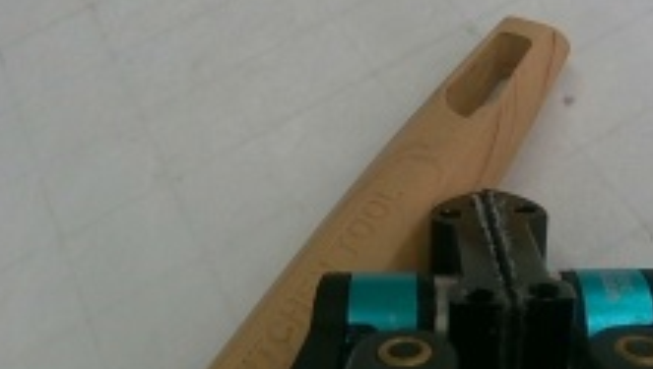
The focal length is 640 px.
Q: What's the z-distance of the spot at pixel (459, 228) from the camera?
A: 8.6 cm
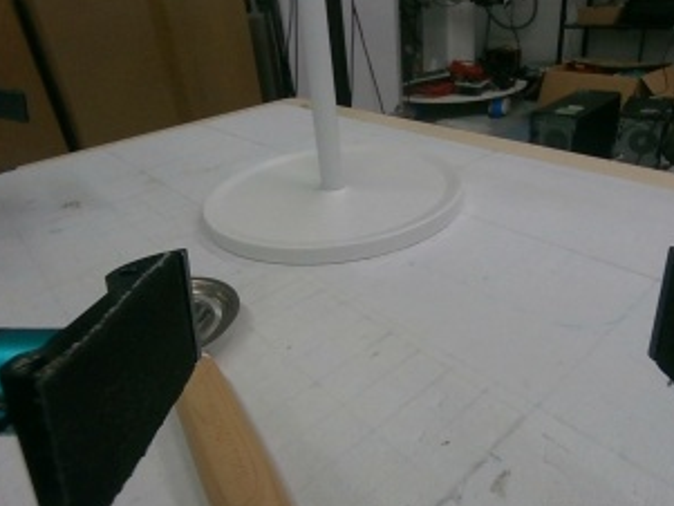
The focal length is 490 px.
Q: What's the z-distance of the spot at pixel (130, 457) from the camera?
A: 7.3 cm
